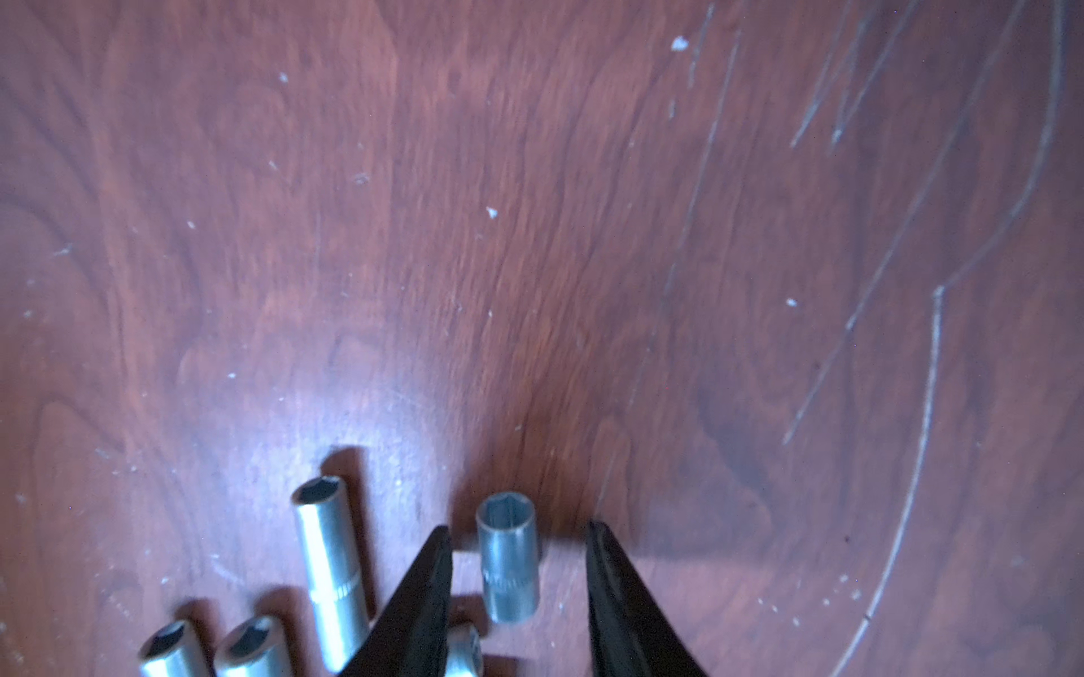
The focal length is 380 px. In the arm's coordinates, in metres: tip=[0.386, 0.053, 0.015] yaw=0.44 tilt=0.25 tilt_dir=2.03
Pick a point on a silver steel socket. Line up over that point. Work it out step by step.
Silver steel socket: pixel (322, 506)
Where the gripper would land: (529, 550)
Error right in the image ~ -0.047 m
Error up in the image ~ 0.015 m
Image right, in the arm's axes = (cos(yaw), sin(yaw)) = (cos(0.44), sin(0.44)) = (0.905, 0.426)
Image up, in the arm's axes = (-sin(yaw), cos(yaw)) = (-0.426, 0.905)
Move = error right * image right + error up * image up = -0.047 * (0.905, 0.426) + 0.015 * (-0.426, 0.905) = (-0.049, -0.006) m
New position = tip + move = (0.386, 0.053) + (-0.049, -0.006) = (0.337, 0.047) m
Length of the move = sqrt((-0.049)**2 + (-0.006)**2) = 0.049 m
Lined up already (within 0.02 m)? 0.049 >= 0.02, so no
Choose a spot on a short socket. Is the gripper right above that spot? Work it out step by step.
Short socket: pixel (171, 654)
Where the gripper would land: (529, 550)
Error right in the image ~ -0.093 m
Error up in the image ~ -0.028 m
Image right, in the arm's axes = (cos(yaw), sin(yaw)) = (cos(0.44), sin(0.44)) = (0.905, 0.426)
Image up, in the arm's axes = (-sin(yaw), cos(yaw)) = (-0.426, 0.905)
Move = error right * image right + error up * image up = -0.093 * (0.905, 0.426) + (-0.028) * (-0.426, 0.905) = (-0.072, -0.065) m
New position = tip + move = (0.386, 0.053) + (-0.072, -0.065) = (0.314, -0.012) m
Length of the move = sqrt((-0.072)**2 + (-0.065)**2) = 0.097 m
Lined up (within 0.02 m)? 0.097 >= 0.02, so no
